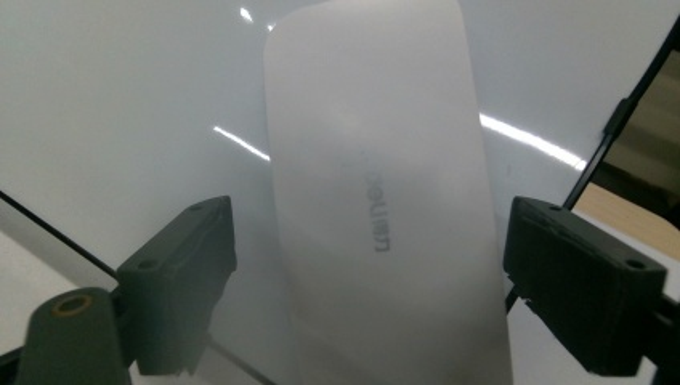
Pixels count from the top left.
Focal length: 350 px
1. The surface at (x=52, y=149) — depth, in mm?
160 millimeters
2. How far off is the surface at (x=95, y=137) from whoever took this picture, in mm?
158 millimeters
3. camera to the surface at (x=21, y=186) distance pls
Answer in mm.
162 millimeters
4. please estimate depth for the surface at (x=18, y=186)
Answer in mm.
162 millimeters
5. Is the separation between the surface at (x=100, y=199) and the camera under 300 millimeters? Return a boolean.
true
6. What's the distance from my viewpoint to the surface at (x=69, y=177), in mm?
159 millimeters
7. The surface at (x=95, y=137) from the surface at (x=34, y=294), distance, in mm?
81 millimeters
